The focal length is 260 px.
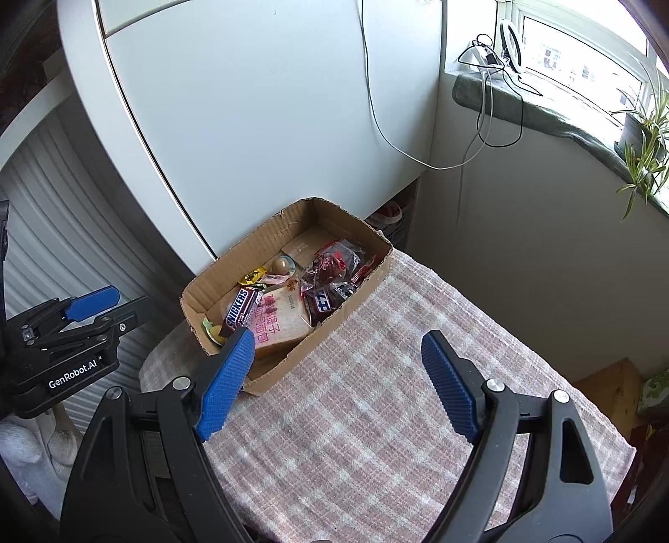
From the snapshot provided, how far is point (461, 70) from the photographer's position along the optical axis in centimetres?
44.7

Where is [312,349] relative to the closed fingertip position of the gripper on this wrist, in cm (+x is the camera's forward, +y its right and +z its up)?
(18.2, -3.1, -7.0)

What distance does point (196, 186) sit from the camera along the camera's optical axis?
273 mm

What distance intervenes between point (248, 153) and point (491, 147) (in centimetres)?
54.7

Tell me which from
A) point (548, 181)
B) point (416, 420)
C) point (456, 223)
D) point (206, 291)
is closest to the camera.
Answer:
point (416, 420)

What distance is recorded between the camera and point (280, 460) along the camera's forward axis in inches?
9.21

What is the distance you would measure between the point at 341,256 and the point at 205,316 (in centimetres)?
22.3

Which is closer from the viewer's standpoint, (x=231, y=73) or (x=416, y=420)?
(x=231, y=73)

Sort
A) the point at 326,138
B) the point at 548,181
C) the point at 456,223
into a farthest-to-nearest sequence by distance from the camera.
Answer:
1. the point at 456,223
2. the point at 548,181
3. the point at 326,138

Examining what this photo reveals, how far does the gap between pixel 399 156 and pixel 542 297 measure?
60.4cm

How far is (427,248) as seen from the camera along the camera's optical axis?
0.92m

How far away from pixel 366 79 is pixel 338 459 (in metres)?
0.55

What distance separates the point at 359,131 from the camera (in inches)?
16.59

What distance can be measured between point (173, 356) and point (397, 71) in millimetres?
628

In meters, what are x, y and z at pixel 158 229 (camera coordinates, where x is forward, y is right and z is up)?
(0.253, -0.211, 0.042)

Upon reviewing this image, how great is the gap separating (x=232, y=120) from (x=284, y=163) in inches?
4.45

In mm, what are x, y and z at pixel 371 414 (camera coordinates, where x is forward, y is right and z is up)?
(265, 42, -177)

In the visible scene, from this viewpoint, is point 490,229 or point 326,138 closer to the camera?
point 326,138

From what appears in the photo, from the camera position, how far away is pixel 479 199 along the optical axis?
618 millimetres

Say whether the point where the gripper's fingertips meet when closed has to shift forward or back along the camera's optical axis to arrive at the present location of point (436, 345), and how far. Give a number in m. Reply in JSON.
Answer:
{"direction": "back", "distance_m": 0.031}

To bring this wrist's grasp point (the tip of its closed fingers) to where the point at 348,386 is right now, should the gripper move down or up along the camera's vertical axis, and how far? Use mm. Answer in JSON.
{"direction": "down", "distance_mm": 111}

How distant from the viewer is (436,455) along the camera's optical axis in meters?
0.22

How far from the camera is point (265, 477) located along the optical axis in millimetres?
219

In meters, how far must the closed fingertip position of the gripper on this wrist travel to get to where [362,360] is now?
0.20

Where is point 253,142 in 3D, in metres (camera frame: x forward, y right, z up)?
(0.295, -0.106, 0.158)

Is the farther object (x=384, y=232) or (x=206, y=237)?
(x=384, y=232)

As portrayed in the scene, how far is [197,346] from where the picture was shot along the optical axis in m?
0.33
